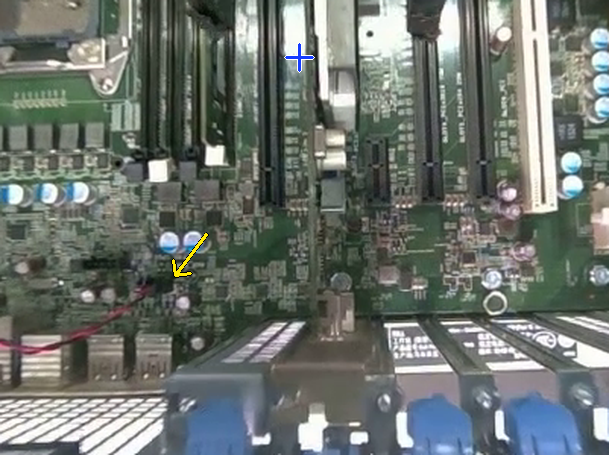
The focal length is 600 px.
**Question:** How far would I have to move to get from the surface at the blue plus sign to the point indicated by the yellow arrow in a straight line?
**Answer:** about 9.9 cm

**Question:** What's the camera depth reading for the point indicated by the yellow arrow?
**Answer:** about 23.9 cm

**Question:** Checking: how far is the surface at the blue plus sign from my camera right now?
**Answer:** about 23.7 cm

